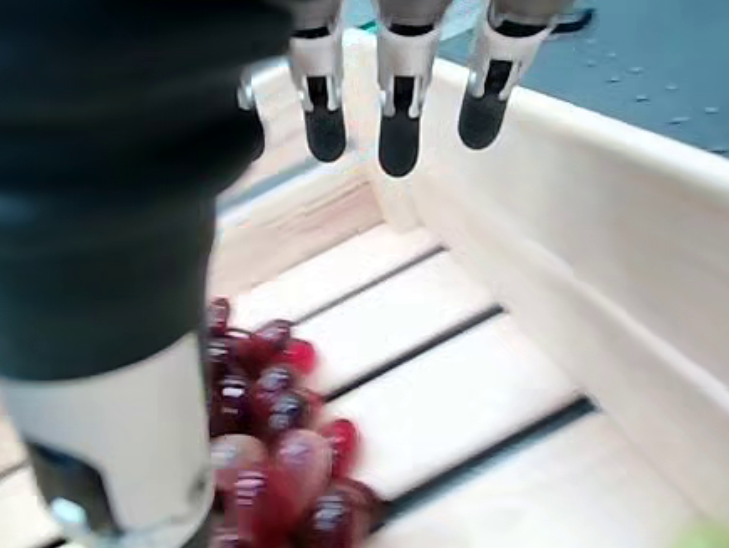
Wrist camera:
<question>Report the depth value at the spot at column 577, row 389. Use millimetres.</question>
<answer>239 millimetres or so.</answer>
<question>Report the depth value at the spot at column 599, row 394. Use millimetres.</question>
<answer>222 millimetres or so.</answer>
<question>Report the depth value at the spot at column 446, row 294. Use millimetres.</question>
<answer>310 millimetres or so.</answer>
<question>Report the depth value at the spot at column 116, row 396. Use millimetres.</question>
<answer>67 millimetres or so.</answer>
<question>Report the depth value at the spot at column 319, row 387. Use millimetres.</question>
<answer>287 millimetres or so.</answer>
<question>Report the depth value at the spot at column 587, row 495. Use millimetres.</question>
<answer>209 millimetres or so.</answer>
